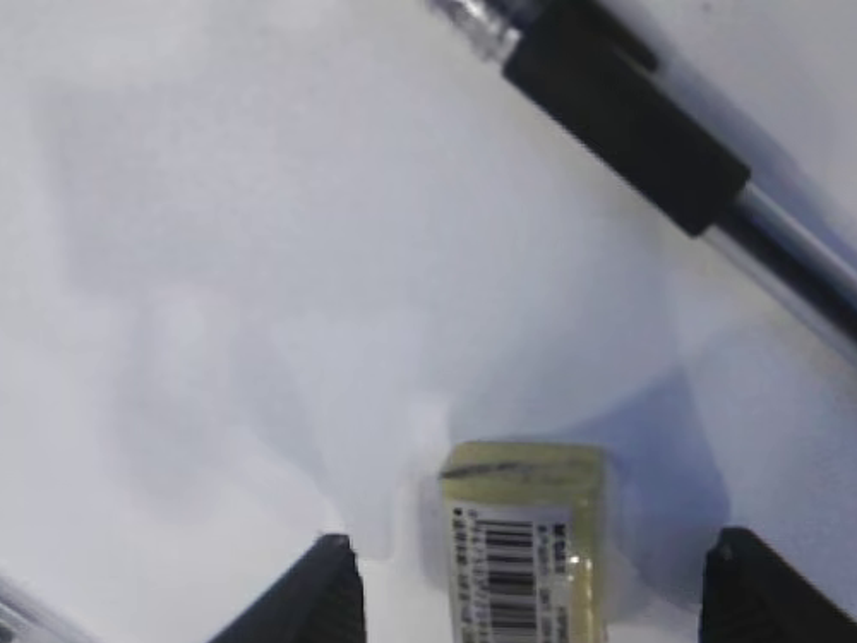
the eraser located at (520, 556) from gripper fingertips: 0.2cm.
